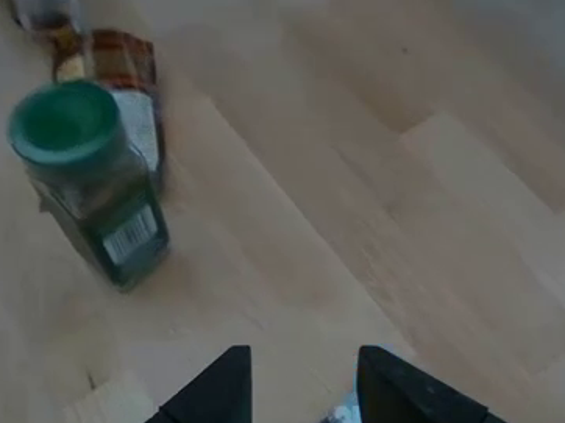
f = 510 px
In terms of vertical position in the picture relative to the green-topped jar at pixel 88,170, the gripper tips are further down.
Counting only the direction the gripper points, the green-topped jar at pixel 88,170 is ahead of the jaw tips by 11.1 centimeters.
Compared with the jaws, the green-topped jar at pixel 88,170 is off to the left.
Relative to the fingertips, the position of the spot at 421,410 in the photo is lower.
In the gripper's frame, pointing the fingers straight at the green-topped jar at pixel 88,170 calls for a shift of 7.9 centimeters to the left and 2.4 centimeters up.
